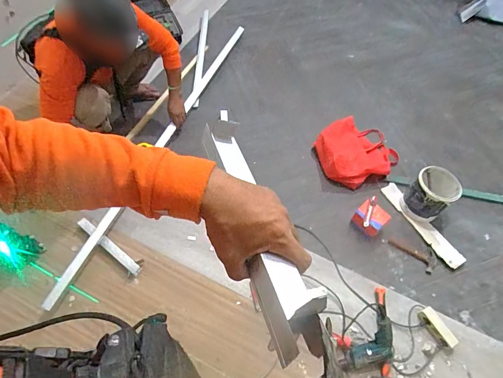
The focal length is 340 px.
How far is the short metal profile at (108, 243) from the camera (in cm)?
143.8
